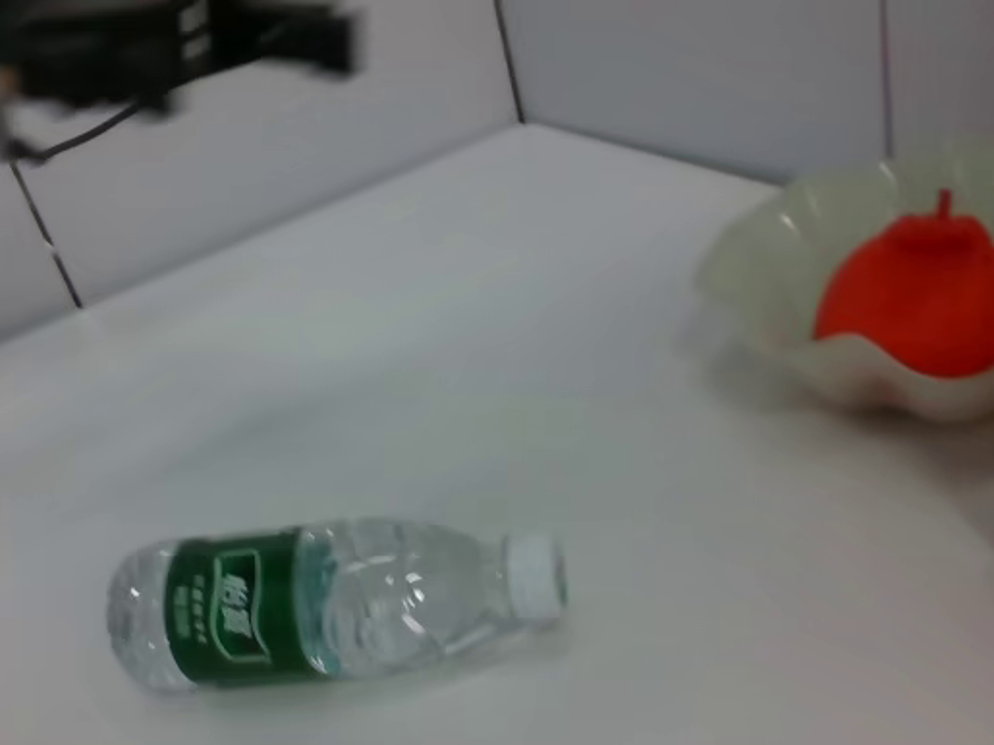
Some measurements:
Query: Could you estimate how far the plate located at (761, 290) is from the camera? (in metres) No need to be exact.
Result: 0.57 m.
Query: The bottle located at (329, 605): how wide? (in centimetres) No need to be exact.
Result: 6 cm.
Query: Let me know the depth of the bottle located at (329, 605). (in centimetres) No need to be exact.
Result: 43 cm.
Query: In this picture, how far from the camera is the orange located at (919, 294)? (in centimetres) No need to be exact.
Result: 48 cm.
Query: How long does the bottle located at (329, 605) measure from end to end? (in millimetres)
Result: 182 mm.
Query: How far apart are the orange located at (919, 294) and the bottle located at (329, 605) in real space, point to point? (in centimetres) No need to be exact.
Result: 27 cm.
